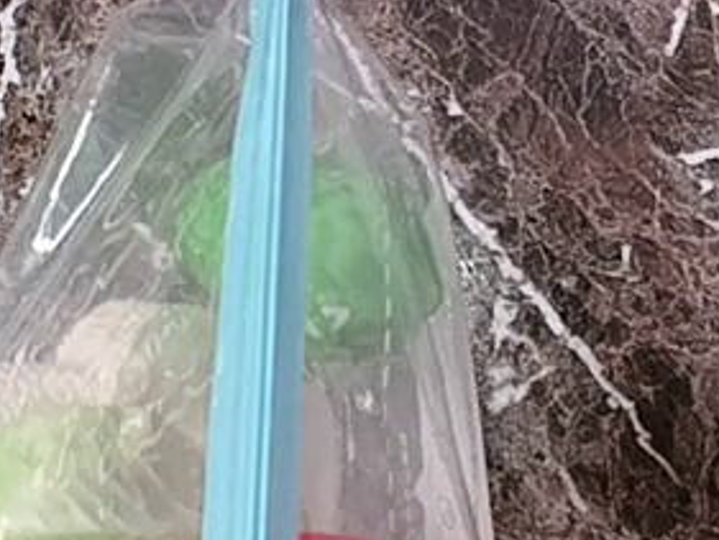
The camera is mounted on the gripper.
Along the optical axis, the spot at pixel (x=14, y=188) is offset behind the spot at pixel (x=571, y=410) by 6.4 centimetres.
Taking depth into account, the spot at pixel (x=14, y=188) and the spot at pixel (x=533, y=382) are 23.6 centimetres apart.
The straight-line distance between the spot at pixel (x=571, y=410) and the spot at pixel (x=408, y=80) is 15.7 centimetres.
